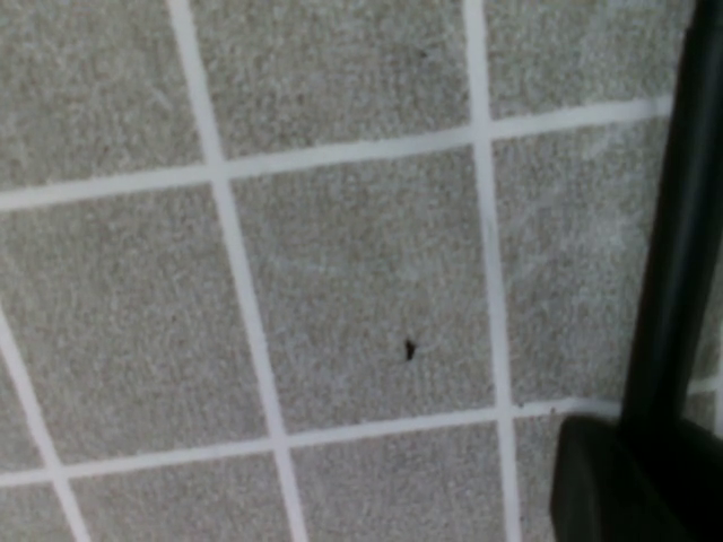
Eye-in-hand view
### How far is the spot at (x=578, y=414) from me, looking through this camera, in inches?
5.0 inches

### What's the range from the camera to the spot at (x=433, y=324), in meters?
0.120 meters

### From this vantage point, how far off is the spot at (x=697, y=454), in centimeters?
9.9 centimeters

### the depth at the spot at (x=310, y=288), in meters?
0.116 meters

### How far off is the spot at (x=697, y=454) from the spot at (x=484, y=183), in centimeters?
5.1 centimeters

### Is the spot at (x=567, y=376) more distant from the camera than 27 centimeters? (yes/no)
no

